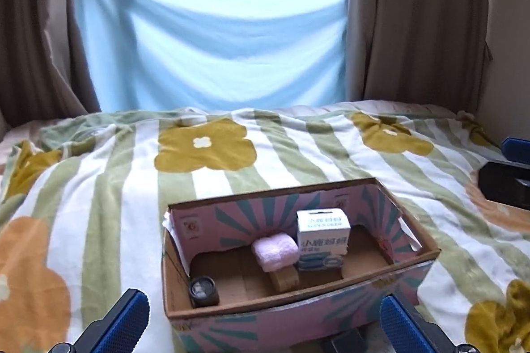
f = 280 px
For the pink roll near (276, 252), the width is six centimetres.
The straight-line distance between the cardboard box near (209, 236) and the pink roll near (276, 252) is eleven centimetres.
